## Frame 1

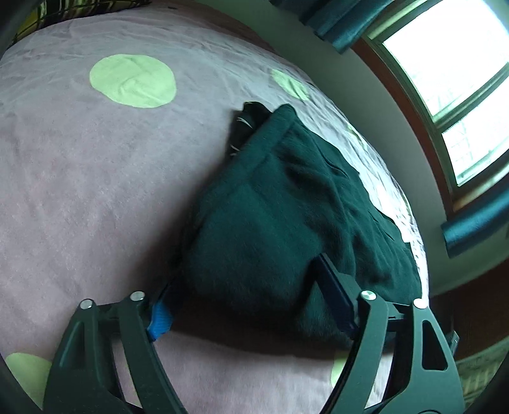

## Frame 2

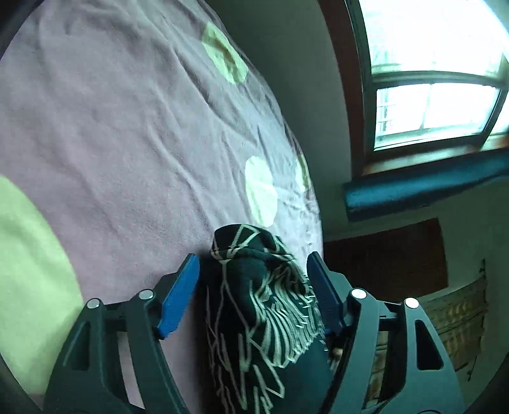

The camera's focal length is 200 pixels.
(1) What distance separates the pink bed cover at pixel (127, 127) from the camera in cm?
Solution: 8.8
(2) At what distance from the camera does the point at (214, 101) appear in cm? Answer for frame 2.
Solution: 17.4
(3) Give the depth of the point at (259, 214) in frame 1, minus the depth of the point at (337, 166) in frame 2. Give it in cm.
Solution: -80.9
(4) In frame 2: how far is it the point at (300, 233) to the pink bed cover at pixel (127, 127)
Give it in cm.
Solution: 39.7
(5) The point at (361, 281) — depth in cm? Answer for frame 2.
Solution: 190.9
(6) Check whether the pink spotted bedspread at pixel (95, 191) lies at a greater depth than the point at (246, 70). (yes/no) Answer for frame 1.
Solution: no
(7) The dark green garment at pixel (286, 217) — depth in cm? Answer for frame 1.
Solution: 11.8
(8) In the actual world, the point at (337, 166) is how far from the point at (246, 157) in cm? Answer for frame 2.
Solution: 82.1
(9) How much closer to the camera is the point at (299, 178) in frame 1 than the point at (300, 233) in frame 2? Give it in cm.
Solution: 29.0
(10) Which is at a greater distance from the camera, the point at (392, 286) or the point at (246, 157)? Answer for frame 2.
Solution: point at (392, 286)
